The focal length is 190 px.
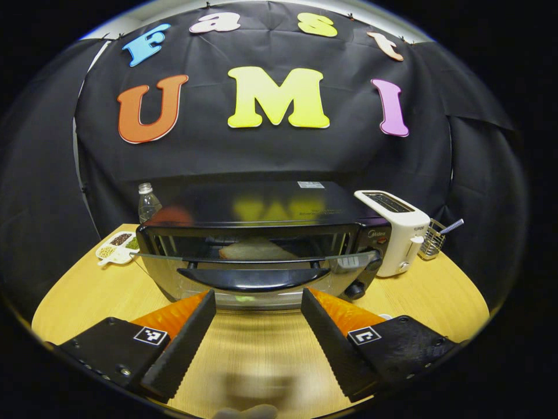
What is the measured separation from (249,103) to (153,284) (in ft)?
2.034

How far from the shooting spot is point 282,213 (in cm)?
21.8

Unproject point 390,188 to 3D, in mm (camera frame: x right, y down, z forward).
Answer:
(445, -96, 635)

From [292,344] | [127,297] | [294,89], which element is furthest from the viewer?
[294,89]

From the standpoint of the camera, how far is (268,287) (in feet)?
0.476

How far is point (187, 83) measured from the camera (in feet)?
1.415

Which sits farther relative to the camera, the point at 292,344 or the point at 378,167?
the point at 378,167

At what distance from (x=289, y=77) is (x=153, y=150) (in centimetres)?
53.8

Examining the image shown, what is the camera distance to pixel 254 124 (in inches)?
20.34

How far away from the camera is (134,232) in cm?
42.3

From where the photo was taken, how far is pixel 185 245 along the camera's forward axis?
26.8cm

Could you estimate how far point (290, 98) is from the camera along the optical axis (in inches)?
19.93

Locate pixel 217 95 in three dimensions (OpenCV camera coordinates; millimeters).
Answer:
(-188, -423, 468)

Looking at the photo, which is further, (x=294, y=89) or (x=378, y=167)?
(x=378, y=167)

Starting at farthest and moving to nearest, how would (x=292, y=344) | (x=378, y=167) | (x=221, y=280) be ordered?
(x=378, y=167)
(x=292, y=344)
(x=221, y=280)

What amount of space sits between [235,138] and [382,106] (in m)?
0.570

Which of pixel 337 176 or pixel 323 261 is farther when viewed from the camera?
pixel 337 176

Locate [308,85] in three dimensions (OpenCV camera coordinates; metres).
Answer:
(0.115, -0.479, 0.497)

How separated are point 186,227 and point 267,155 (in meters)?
0.427

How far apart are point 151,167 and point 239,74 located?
18.44 inches

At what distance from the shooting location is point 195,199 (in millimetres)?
261

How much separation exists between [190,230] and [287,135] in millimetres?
474

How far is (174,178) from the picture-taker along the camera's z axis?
1.709ft
